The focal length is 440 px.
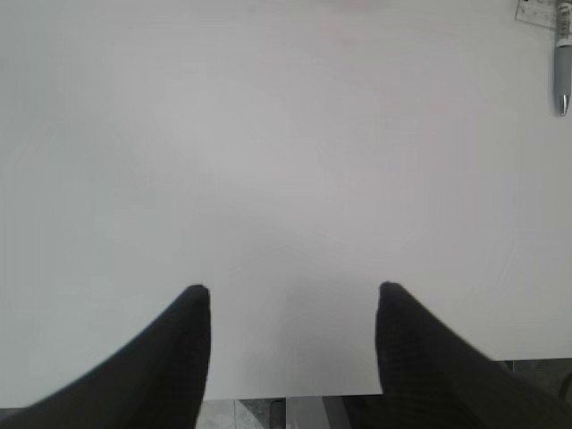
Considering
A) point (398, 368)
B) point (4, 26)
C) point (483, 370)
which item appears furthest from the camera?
point (4, 26)

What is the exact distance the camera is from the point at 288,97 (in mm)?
350

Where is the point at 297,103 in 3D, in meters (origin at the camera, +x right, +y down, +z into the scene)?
(0.008, -0.077, 0.351)

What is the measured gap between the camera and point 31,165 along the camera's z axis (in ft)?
1.13

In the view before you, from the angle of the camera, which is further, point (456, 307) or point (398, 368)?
point (456, 307)

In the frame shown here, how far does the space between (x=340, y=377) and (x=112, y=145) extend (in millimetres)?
261

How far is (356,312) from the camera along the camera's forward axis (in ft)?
1.18

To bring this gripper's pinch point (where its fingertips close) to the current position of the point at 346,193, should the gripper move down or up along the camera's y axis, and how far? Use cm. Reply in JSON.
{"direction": "up", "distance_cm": 3.7}

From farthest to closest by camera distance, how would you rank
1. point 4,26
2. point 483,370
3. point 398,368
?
point 4,26
point 398,368
point 483,370

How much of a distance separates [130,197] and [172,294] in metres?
0.08

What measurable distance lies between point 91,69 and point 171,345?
31.5 cm

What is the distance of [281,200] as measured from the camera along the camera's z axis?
353 millimetres

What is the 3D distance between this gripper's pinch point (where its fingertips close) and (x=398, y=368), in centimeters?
3.1

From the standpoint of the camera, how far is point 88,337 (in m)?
0.35

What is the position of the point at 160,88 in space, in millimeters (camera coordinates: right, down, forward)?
(-99, -87, 345)

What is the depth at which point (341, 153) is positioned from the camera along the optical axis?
1.161 ft

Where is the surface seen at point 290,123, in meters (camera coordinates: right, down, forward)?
(0.003, -0.061, 0.351)

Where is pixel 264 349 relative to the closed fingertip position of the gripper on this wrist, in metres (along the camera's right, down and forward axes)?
(-0.020, 0.089, 0.237)

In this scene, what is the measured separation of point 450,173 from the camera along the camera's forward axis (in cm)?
35.9

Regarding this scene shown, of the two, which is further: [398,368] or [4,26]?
[4,26]

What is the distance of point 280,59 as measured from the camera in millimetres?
349

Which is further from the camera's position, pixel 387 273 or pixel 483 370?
pixel 387 273

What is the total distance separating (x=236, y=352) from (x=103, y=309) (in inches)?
4.36

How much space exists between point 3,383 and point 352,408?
20.97 inches

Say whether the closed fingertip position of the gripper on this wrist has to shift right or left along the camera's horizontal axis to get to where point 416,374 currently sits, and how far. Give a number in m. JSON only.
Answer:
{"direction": "right", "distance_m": 0.024}

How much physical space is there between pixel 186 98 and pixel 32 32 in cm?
12.6

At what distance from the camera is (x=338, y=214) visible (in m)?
0.36
